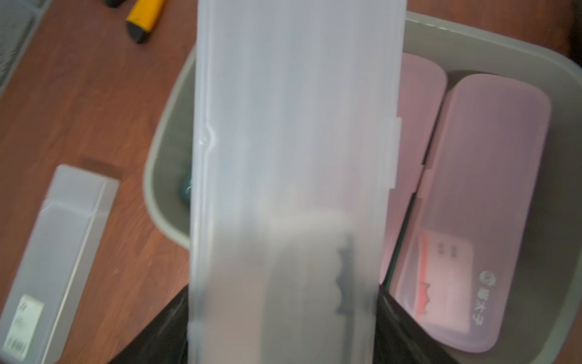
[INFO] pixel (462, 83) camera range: 185mm.
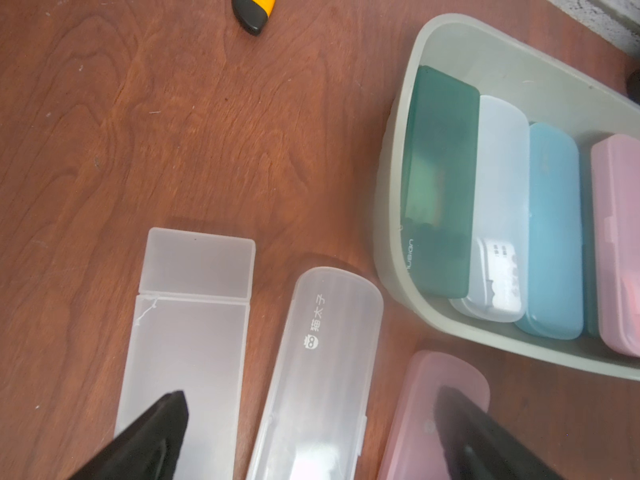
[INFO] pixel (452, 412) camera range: 85mm.
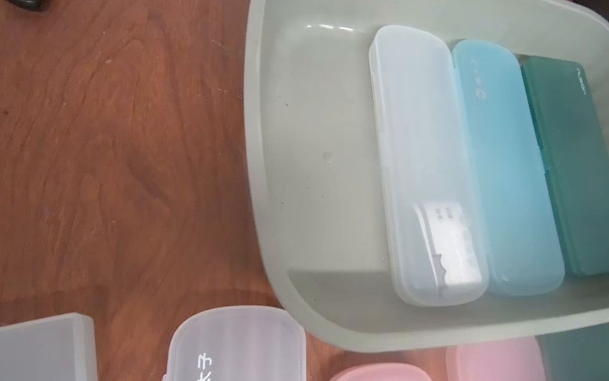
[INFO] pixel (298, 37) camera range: 292mm.
